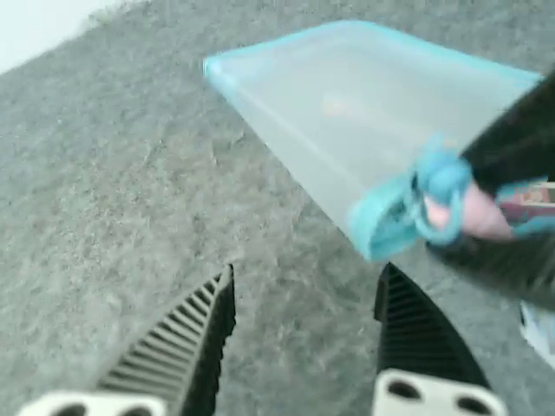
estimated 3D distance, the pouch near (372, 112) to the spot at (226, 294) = 0.170 meters
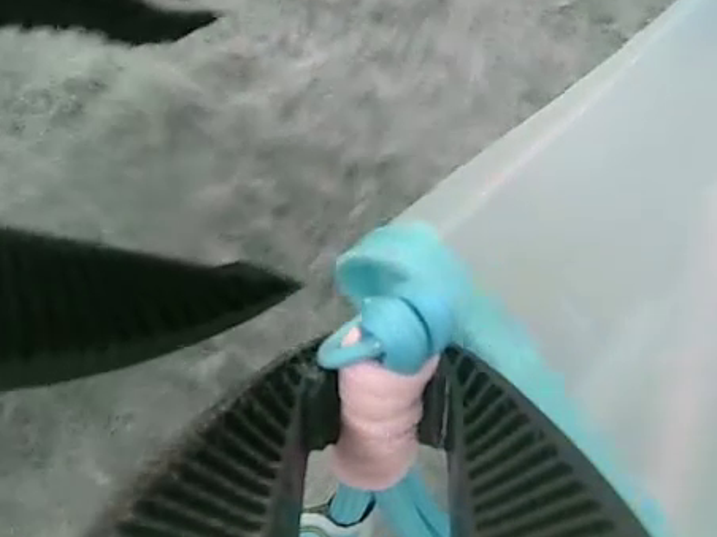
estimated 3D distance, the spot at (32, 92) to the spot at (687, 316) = 0.214 meters
